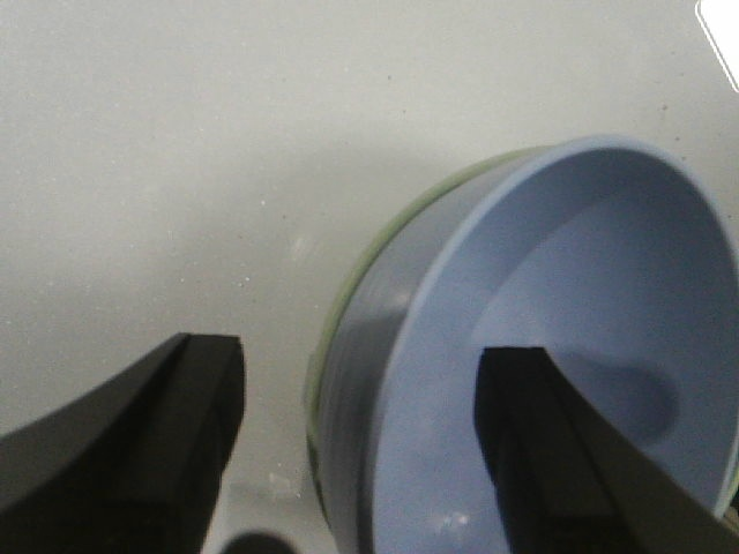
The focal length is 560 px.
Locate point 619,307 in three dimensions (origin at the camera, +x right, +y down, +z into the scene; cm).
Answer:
(8.1, 1.8, 18.5)

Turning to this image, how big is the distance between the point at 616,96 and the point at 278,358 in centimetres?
15.6

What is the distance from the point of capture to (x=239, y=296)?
7.29 inches

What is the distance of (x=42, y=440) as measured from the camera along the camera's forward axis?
75 mm

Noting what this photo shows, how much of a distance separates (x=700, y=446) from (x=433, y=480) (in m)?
0.08

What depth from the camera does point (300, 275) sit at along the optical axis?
0.622 ft

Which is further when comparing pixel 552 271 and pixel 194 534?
pixel 552 271

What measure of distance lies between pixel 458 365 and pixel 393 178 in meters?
0.07

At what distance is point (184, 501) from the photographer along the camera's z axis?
75mm

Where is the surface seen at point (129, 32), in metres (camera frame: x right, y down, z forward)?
(-0.073, -0.066, 0.173)

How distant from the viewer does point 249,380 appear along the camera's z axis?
18.8 cm

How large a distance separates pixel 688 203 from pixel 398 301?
0.274 ft

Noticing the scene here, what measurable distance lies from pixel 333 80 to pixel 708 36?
15.1 centimetres

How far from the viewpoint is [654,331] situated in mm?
181

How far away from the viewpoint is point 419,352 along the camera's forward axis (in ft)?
0.62

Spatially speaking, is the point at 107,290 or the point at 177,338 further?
the point at 107,290

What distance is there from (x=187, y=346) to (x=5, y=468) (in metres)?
0.04

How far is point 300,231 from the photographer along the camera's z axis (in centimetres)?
18.9

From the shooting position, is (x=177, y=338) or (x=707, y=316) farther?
(x=707, y=316)

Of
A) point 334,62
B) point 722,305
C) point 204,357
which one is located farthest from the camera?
point 334,62

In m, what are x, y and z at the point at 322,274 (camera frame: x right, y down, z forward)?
(-0.016, 0.008, 0.191)

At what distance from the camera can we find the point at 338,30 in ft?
0.61

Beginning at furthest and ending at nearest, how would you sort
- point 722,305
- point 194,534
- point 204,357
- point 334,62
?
1. point 334,62
2. point 722,305
3. point 204,357
4. point 194,534
